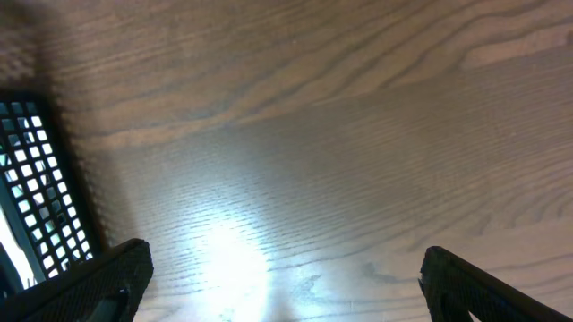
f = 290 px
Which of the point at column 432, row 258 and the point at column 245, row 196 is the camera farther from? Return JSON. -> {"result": "point at column 245, row 196"}
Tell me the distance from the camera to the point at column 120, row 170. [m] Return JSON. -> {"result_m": 0.286}
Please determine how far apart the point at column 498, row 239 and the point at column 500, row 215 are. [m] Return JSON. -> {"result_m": 0.029}
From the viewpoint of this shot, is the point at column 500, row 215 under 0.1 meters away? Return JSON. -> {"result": false}
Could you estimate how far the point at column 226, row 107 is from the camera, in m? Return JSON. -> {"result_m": 0.276}
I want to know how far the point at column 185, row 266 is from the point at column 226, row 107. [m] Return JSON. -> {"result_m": 0.177}
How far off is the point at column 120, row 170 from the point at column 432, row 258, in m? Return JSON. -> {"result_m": 0.287}
